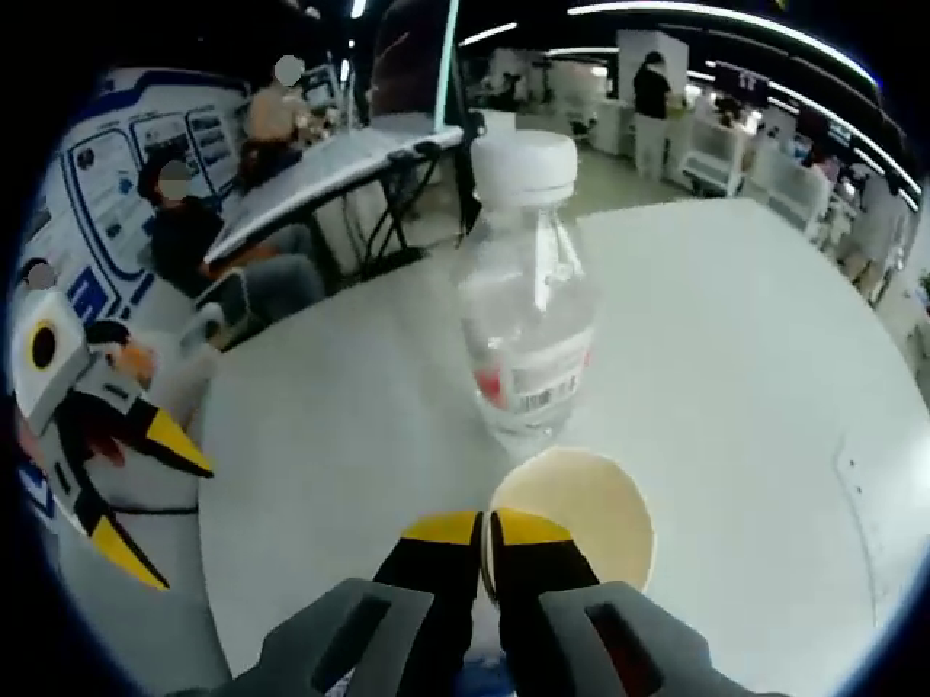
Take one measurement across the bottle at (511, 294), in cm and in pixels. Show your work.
Physical size ~ 4.9 cm
Edge pixels: (460, 301), (591, 285)
Size in the image = sqrt((591 - 460)**2 + (301 - 285)**2) = 132 px
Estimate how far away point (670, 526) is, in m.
0.15
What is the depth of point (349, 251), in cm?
148.9
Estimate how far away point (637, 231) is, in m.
0.36
